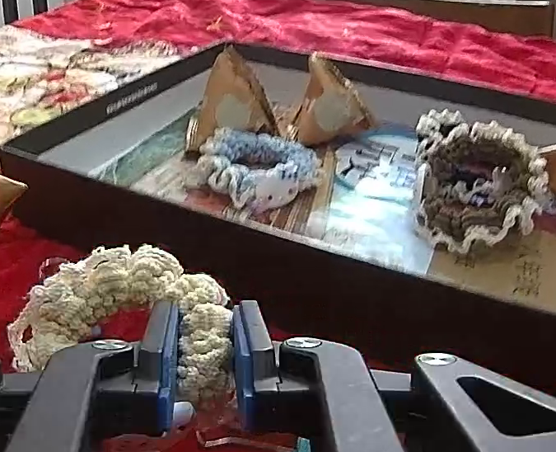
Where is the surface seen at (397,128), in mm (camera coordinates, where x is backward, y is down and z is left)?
(-383, -61, -77)

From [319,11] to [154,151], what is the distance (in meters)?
0.386

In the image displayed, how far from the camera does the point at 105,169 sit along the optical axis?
328 millimetres

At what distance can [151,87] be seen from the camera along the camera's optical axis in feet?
1.227

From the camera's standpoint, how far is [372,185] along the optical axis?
0.324 metres

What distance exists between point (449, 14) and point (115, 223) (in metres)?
0.698

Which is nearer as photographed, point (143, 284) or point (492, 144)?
point (143, 284)

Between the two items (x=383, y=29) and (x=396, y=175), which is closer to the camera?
(x=396, y=175)

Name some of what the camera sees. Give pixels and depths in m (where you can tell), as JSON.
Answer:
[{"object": "blue crocheted ring", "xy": [259, 167]}, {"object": "brown-and-cream crocheted ring", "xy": [474, 176]}, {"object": "tray", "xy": [375, 300], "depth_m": 0.208}, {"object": "cream crocheted ring", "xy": [120, 289]}]

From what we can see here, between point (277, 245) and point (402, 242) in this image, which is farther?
point (402, 242)

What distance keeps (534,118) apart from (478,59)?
205 millimetres

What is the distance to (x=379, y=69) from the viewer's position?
395 millimetres

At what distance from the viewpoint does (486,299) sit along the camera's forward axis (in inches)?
7.38

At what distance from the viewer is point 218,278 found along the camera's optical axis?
0.781 ft

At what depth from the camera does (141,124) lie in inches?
14.36

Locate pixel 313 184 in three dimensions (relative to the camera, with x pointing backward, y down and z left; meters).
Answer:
(-0.310, -0.021, -0.018)

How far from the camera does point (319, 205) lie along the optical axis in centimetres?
30.5

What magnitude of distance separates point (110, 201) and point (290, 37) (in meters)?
0.384
